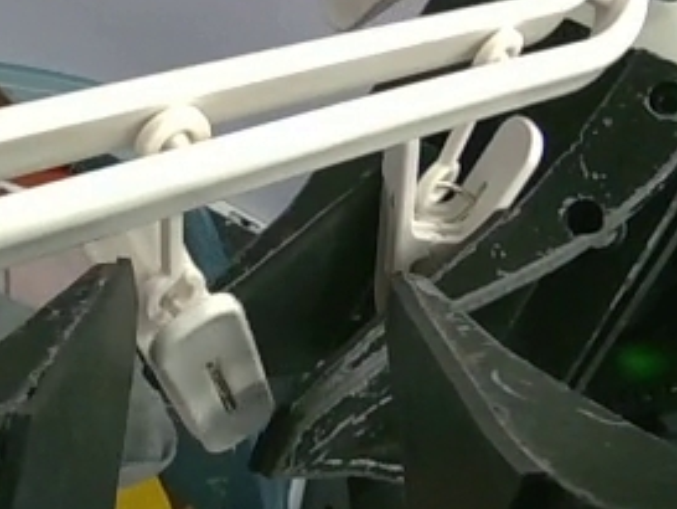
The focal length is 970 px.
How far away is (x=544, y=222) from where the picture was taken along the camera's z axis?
8.04 inches

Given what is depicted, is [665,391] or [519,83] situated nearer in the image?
[519,83]

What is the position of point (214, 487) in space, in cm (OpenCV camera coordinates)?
(-7.7, 14.2, 60.2)

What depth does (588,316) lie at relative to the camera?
22.8 centimetres

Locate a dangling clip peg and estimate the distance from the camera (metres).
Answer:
(214, 373), 0.160 metres

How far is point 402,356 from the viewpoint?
0.458 feet

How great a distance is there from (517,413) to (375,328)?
94 mm

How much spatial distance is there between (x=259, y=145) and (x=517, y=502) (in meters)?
0.068

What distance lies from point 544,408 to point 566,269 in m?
0.137

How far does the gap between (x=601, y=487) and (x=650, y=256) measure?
0.167 metres

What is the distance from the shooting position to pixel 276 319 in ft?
0.623

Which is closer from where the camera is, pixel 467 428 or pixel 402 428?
pixel 467 428

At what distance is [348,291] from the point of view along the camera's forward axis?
20.1 cm

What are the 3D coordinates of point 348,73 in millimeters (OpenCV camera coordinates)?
(1, -28, 149)

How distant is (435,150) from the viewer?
0.692ft

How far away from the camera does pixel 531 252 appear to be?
202 mm

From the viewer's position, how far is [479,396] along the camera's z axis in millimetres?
97

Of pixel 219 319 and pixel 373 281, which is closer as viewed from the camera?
pixel 219 319
